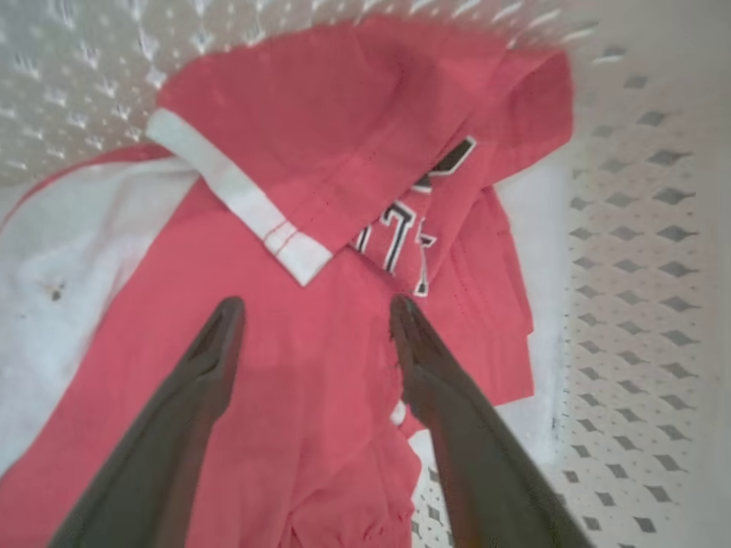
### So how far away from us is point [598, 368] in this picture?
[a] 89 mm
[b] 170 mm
[b] 170 mm

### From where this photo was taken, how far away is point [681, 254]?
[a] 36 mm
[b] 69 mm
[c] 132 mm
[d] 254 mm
[c] 132 mm

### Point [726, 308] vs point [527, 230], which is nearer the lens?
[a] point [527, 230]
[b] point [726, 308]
[b] point [726, 308]

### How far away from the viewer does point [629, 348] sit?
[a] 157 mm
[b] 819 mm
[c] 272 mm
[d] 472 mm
[a] 157 mm

